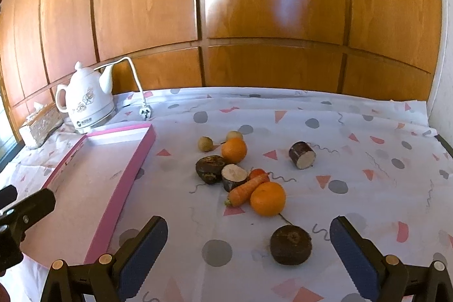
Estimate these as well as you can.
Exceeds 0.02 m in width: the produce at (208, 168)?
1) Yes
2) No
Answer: 1
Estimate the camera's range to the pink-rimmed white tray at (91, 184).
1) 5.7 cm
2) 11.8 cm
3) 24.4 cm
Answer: 3
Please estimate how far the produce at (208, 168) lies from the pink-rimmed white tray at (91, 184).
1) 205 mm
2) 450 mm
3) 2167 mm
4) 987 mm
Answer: 1
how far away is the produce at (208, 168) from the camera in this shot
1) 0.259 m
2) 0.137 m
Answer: 1
